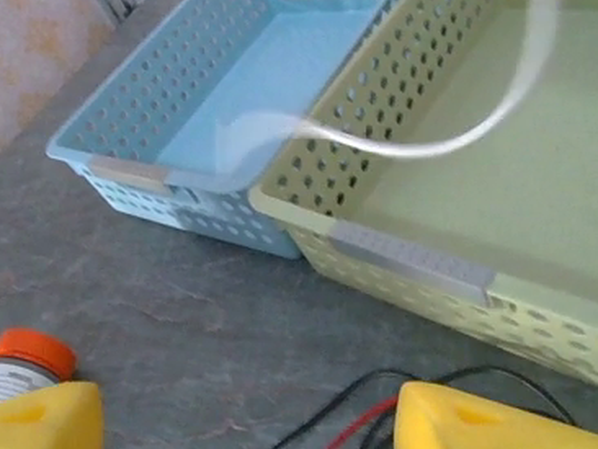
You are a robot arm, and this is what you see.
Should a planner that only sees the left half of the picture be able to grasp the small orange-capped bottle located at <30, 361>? yes
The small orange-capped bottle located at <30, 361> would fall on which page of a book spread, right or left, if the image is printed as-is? left
